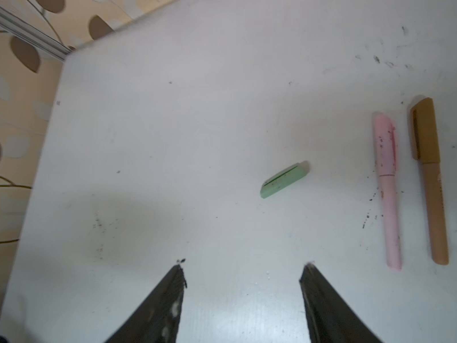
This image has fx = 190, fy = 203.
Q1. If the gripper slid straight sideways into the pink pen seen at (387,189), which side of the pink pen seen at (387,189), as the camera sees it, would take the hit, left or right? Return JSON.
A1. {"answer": "left"}

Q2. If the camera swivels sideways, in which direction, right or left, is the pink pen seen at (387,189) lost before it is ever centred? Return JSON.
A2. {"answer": "left"}

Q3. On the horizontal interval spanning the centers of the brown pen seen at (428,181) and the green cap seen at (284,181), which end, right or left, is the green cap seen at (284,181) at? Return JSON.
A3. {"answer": "left"}

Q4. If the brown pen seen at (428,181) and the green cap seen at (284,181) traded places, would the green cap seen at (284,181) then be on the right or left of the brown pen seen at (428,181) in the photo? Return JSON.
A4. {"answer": "right"}

